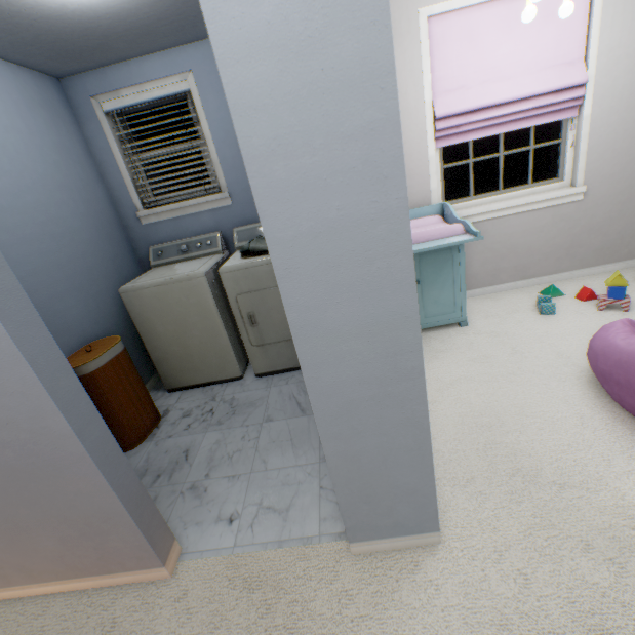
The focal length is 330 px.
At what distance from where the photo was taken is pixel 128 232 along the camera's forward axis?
9.98 feet

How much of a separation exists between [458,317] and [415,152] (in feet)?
4.71

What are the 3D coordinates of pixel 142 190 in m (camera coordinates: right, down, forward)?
(-1.57, -1.14, 2.95)

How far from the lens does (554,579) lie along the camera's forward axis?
1.16 meters

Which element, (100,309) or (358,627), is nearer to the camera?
(358,627)

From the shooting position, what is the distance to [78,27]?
6.34 feet

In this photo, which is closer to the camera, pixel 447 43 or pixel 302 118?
pixel 302 118

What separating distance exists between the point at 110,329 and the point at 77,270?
1.64 ft

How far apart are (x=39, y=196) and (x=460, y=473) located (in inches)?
120

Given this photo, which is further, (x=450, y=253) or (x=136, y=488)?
(x=450, y=253)

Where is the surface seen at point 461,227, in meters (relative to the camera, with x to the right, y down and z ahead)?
(1.04, -0.65, 2.36)

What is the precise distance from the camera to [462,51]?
248 centimetres

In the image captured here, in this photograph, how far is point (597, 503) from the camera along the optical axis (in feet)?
4.43

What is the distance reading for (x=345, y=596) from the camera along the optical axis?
1.25 metres

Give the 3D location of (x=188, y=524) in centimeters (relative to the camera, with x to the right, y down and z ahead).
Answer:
(-65, 104, 167)

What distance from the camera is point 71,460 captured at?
117cm

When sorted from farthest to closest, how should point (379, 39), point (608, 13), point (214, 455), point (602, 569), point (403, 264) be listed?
point (608, 13) > point (214, 455) > point (602, 569) > point (403, 264) > point (379, 39)

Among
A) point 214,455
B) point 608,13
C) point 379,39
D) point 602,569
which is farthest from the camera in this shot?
point 608,13

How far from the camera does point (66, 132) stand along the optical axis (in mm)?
2522

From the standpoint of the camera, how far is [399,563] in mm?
1309

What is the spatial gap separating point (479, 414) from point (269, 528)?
1.29 metres

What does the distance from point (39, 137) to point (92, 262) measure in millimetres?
876

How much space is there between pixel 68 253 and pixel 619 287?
4.05 metres
